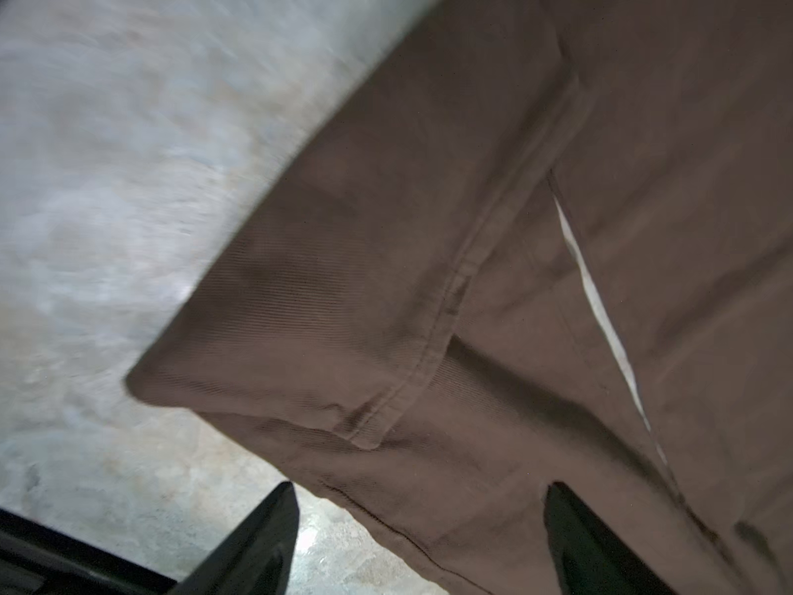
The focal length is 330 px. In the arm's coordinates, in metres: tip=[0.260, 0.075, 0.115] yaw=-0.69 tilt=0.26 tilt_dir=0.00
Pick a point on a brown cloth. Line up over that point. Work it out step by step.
Brown cloth: at (386, 341)
Where the gripper would land: (383, 353)
Gap right in the picture ≈ 0.002 m
Gap up in the picture ≈ 0.005 m
Picture right, in the arm's axes = (cos(yaw), sin(yaw)) = (cos(-0.69), sin(-0.69)) = (0.771, -0.637)
Picture up, in the arm's axes = (-sin(yaw), cos(yaw)) = (0.637, 0.771)
Move = gap right × picture right + gap up × picture up = 0.002 × (0.771, -0.637) + 0.005 × (0.637, 0.771) = (0.005, 0.003) m
New position = tip + move = (0.260, 0.075) + (0.005, 0.003) = (0.265, 0.078) m
Length of the move = √(0.005² + 0.003²) = 0.006 m
Lined up before the move (within 0.02 m)? 0.006 < 0.02, so yes
